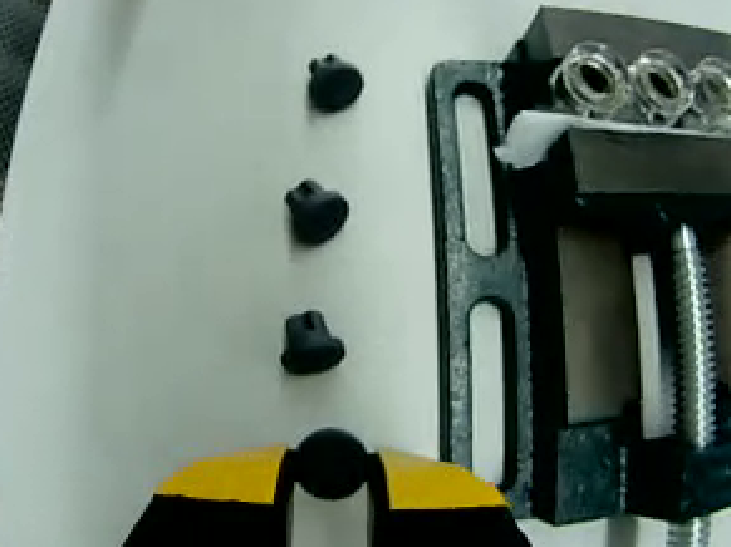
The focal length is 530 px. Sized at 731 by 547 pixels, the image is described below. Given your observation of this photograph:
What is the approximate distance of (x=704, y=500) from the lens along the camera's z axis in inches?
4.40

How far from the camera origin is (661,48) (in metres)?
0.133

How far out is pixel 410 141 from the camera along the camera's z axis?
174mm

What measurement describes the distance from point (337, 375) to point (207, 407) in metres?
0.041

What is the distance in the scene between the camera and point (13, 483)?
14.8 centimetres

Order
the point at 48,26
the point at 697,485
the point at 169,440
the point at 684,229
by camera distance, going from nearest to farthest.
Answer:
the point at 697,485 → the point at 684,229 → the point at 169,440 → the point at 48,26

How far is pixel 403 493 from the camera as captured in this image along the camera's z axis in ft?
0.302

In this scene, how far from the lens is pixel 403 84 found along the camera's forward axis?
17.8cm

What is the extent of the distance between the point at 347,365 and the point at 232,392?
3.6cm

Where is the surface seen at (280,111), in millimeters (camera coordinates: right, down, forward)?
(-29, -55, 174)

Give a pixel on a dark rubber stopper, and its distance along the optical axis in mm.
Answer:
(330, 462), 125 mm

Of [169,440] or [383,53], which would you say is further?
[383,53]

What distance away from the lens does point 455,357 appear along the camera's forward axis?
0.511 feet

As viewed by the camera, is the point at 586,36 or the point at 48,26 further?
the point at 48,26

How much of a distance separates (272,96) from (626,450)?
0.528ft

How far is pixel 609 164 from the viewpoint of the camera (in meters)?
0.128

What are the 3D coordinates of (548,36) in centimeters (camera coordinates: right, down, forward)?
(5.4, -6.5, 13.5)

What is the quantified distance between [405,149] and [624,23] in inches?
3.27
